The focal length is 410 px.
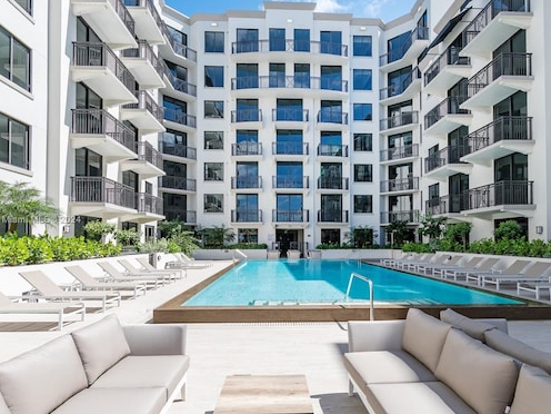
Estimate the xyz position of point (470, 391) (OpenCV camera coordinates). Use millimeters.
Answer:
(1400, 1319, 2867)

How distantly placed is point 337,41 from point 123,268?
27468mm

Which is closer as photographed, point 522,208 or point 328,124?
point 522,208

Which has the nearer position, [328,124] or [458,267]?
[458,267]

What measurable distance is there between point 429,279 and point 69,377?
14.6 m

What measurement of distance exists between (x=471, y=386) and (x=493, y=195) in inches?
689

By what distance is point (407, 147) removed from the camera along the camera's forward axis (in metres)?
33.4

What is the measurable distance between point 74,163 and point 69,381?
15.9m

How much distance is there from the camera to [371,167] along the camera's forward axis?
3510 cm

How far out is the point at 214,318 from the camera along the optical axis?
26.5 feet

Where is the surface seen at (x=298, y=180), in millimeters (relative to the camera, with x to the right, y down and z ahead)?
(1883, -2115, 33692)

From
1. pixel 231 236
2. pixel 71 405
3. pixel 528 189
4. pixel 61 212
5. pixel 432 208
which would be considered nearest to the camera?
pixel 71 405

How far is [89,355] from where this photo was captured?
3.60m

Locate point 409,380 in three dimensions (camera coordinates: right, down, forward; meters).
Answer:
(1.18, 1.52, 3.53)

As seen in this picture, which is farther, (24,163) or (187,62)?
(187,62)

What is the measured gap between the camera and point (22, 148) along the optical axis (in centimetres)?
1462

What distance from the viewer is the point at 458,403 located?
2.96 meters

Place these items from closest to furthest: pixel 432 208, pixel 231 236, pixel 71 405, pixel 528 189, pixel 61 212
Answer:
pixel 71 405, pixel 61 212, pixel 528 189, pixel 432 208, pixel 231 236

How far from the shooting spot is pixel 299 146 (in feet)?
110

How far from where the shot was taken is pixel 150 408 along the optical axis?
3.01m

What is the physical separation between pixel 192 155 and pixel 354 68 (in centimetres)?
1552

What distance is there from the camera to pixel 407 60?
33.0 metres

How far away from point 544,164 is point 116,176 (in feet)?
64.2
